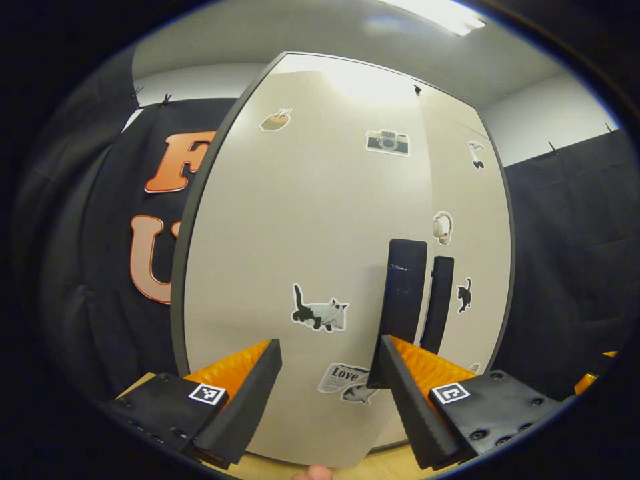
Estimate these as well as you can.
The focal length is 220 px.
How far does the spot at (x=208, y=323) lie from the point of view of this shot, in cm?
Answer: 18.7 cm
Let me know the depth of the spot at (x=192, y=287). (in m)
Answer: 0.193 m
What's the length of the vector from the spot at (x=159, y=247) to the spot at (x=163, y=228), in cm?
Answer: 7.3 cm
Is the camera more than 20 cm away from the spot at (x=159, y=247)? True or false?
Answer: True
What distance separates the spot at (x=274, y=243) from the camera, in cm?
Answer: 21.0 cm
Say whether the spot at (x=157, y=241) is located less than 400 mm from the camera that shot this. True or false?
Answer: False
